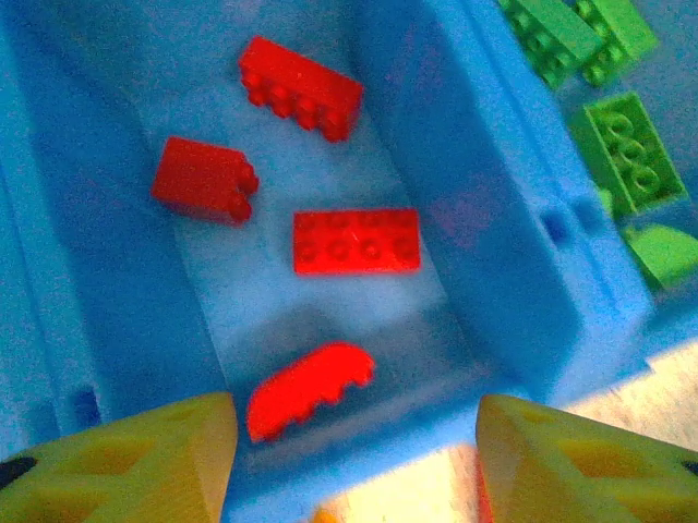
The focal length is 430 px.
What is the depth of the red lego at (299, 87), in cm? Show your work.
Real span ≈ 3.3 cm
Edge pixels: (285, 117), (312, 61)
Span in pixels = √((312 - 285)² + (117 - 61)²) = 62 px
Depth = focal length × real span / span in pixels = 430 × 3.3 / 62 = 22.9 cm
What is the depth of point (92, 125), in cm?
16.9
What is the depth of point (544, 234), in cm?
12.3
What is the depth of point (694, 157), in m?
0.231
